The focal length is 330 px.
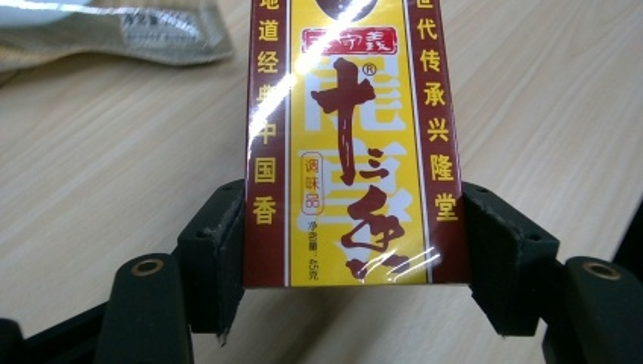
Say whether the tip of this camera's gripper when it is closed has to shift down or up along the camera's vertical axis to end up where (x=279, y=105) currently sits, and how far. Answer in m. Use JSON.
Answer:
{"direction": "up", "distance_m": 0.027}

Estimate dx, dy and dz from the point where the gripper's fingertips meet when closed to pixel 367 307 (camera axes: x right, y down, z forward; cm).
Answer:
(1.0, 4.4, 2.3)

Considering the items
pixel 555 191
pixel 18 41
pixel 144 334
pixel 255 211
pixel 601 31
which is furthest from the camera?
pixel 601 31

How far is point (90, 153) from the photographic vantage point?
0.481 ft

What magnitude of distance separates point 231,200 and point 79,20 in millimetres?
131

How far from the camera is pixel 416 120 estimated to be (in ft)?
0.274

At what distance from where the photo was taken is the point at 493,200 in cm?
7.8

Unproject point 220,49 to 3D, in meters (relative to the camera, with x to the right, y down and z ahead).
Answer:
(-0.053, -0.069, 0.171)

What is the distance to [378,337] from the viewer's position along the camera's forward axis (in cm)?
13.3

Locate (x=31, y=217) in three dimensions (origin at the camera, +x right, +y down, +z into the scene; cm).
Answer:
(-12.0, 1.5, 13.4)

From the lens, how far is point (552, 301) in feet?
0.210

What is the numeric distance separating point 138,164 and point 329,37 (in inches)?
4.24

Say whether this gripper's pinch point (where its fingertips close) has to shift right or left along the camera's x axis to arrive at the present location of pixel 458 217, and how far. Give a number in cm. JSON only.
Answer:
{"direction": "right", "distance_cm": 2.4}

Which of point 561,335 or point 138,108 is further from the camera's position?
point 138,108

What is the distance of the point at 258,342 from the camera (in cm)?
12.7

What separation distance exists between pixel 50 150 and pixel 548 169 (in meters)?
0.240

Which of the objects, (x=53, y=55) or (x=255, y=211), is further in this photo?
(x=53, y=55)

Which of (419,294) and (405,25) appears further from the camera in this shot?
(419,294)

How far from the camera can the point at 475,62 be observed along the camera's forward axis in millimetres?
192

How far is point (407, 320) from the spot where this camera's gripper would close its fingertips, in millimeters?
61

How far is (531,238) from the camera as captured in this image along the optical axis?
0.213 feet

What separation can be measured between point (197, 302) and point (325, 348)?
8.0 centimetres

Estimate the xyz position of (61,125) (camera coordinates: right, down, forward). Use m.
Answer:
(-0.120, -0.026, 0.150)

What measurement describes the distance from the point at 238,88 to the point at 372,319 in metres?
0.126

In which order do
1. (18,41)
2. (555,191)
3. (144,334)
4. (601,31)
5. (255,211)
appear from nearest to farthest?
(144,334)
(255,211)
(18,41)
(555,191)
(601,31)

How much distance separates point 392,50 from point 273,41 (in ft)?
0.104

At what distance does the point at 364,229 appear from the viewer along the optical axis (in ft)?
0.258
